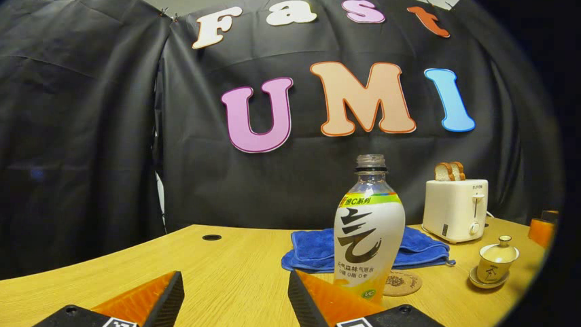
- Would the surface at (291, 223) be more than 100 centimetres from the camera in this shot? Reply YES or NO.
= NO
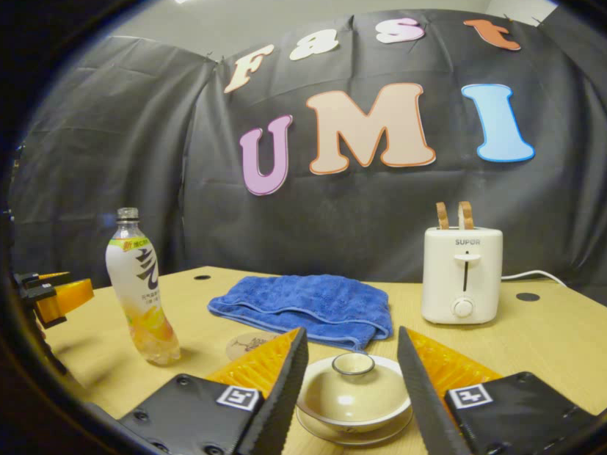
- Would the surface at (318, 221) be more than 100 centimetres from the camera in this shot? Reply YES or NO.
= NO
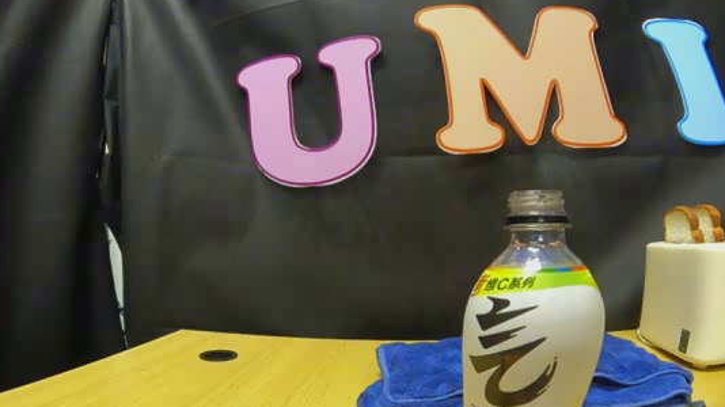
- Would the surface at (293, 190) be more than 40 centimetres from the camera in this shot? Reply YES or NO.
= YES
